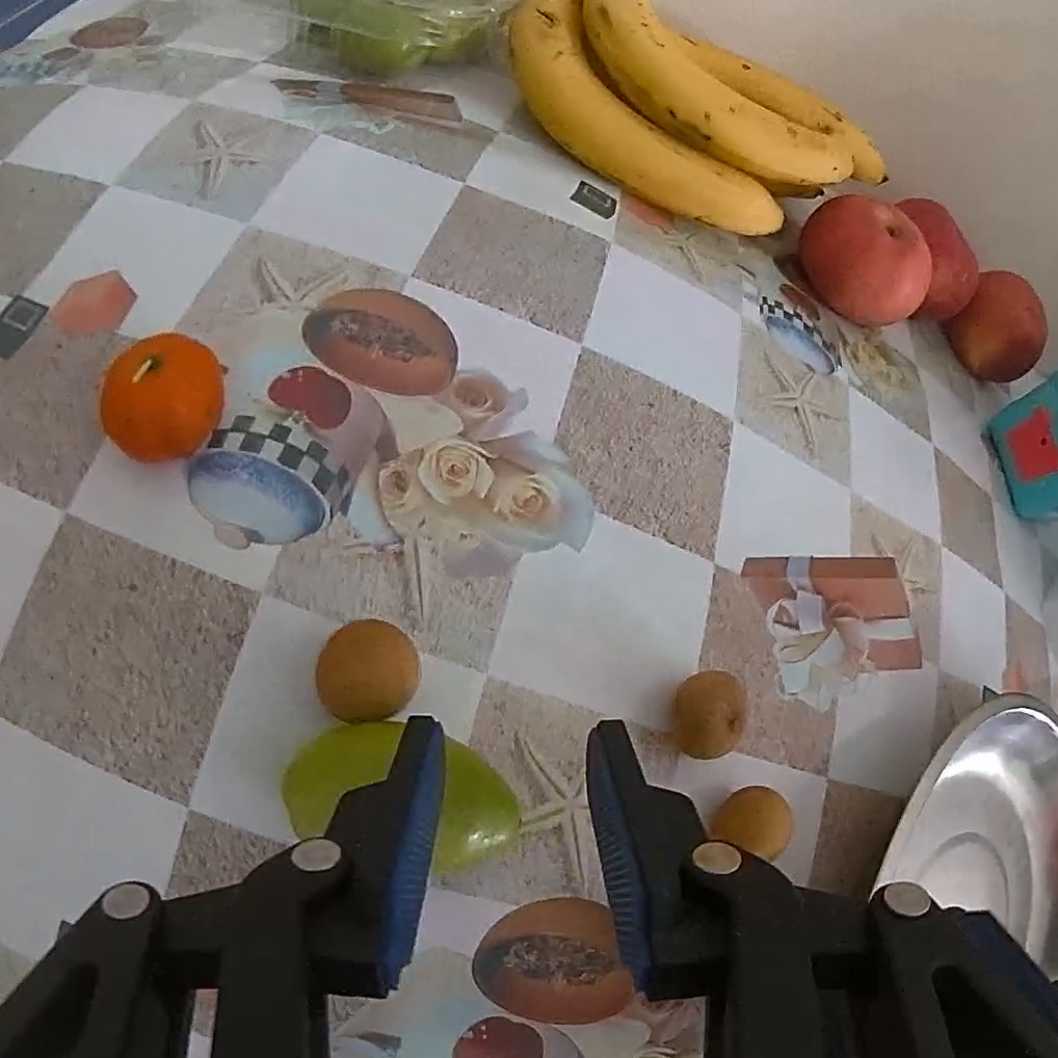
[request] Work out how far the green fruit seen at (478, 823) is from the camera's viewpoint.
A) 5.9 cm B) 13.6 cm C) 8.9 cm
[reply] B
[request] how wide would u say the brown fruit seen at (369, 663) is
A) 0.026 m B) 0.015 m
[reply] A
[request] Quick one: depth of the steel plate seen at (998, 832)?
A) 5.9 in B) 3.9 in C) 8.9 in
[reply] C
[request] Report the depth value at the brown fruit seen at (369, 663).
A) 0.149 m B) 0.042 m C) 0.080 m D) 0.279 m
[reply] A
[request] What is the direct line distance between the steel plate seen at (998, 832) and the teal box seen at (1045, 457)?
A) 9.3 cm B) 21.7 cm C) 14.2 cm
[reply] B
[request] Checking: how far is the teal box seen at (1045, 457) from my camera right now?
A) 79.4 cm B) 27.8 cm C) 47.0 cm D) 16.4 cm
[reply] B
